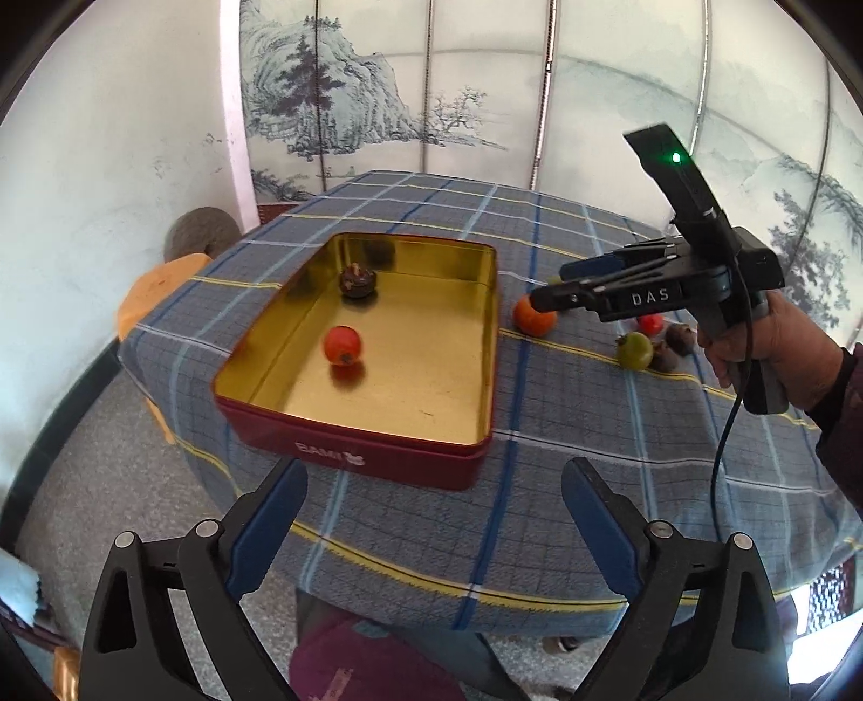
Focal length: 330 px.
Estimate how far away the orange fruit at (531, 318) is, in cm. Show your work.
Actual size ≈ 4.0 cm
Edges: (513, 307), (551, 330)
Size in pixels = √((551 − 513)² + (330 − 307)²) = 44 px
Depth = focal length × actual size / size in pixels = 330 × 4.0 / 44 = 30.0 cm
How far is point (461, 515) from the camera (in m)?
0.182
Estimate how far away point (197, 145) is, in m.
1.023
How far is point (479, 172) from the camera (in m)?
1.021
